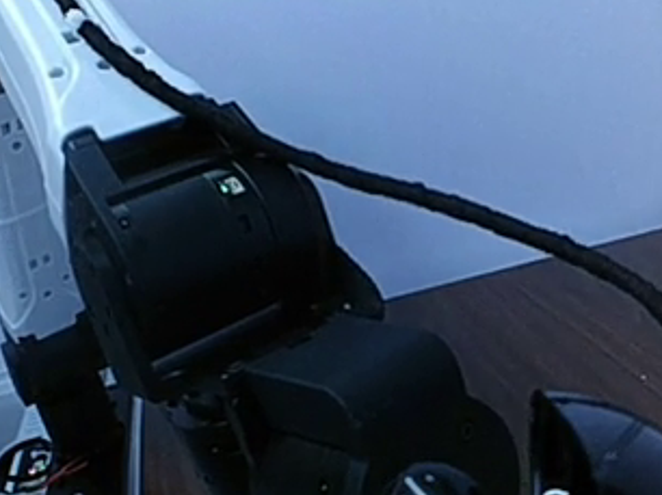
Point x=228, y=398 lies at roughly 21 cm from the camera.
From where the picture was taken, point x=621, y=247 is about 81 cm away.
Measured in 3D, the distance from point x=420, y=217 to point x=273, y=195 is 59 cm.
Between point x=273, y=195 and point x=384, y=46, the more distant from the lens is point x=384, y=46.
In camera coordinates, point x=420, y=217 has a depth of 81 cm.
The depth at point x=247, y=156 is 24 cm.
The distance between the camera and point x=384, y=124 comes out to 80 cm.
